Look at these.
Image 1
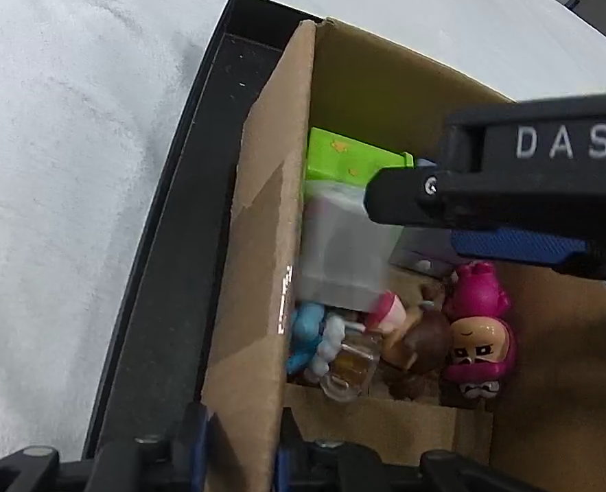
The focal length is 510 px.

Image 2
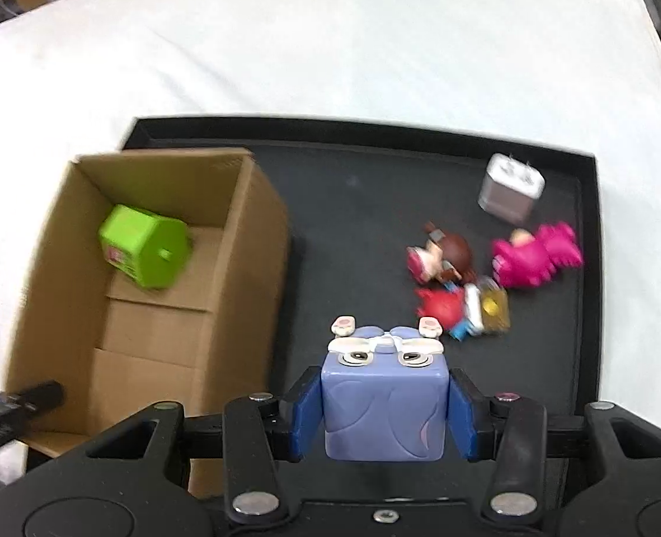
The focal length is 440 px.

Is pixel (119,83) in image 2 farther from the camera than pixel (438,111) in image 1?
yes
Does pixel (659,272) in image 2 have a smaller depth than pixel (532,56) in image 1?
yes
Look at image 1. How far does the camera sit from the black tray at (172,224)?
0.224 meters
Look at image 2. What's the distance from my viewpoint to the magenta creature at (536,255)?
0.259 meters
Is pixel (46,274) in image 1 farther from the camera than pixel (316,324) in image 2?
no
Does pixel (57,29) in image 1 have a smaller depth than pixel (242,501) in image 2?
no
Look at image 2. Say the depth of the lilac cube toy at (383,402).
0.120 meters
